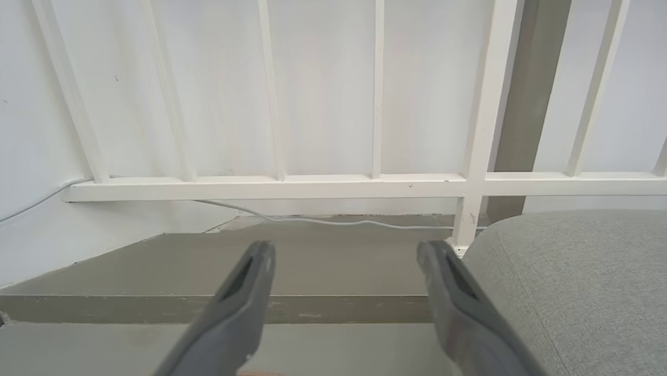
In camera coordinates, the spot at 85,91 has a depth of 0.783 m.
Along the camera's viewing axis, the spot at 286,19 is 0.887 m out.
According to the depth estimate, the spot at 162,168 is 0.941 m from the camera.
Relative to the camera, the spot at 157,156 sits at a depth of 0.925 m.
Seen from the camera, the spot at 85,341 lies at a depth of 0.733 m.
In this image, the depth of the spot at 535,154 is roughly 0.952 m.
